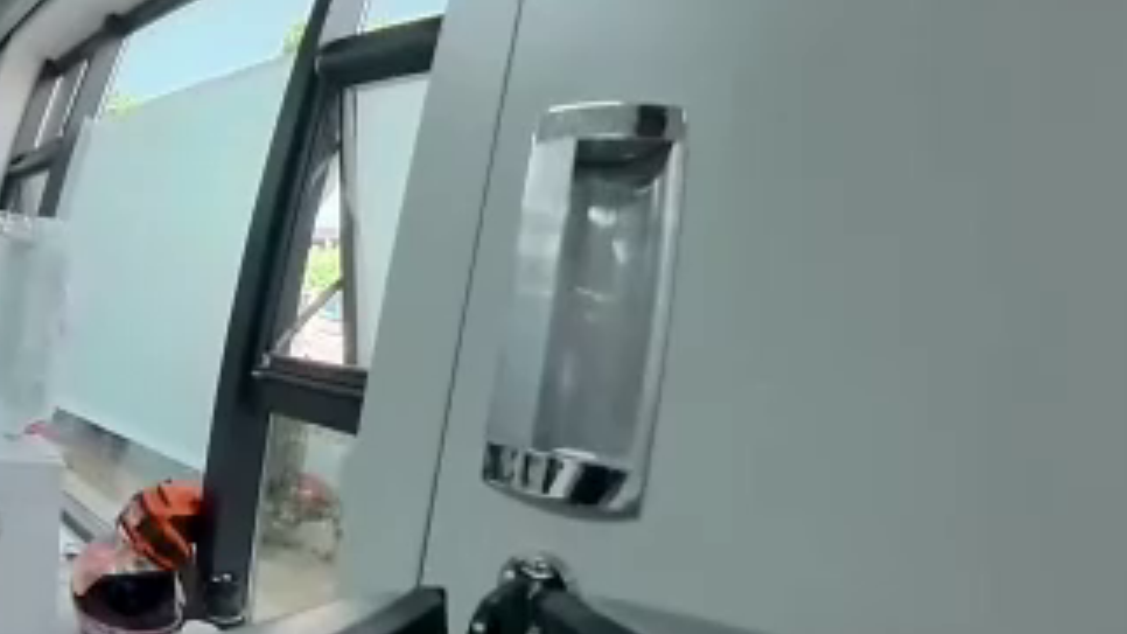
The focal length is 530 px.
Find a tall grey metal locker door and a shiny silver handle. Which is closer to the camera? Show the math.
Tall grey metal locker door: pixel (967, 222), depth ≈ 9.4 cm
Shiny silver handle: pixel (586, 313), depth ≈ 12.9 cm
Comparison: 9.4 < 12.9
Answer: tall grey metal locker door
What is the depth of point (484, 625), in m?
0.10
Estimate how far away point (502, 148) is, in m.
0.15
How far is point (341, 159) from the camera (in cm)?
127.6
